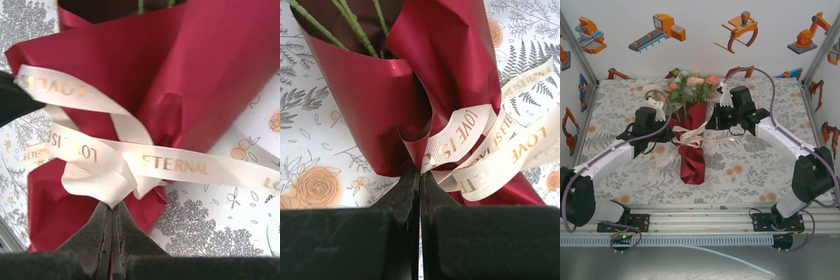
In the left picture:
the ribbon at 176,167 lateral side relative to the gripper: right
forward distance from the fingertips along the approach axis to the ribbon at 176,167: 2.7 inches
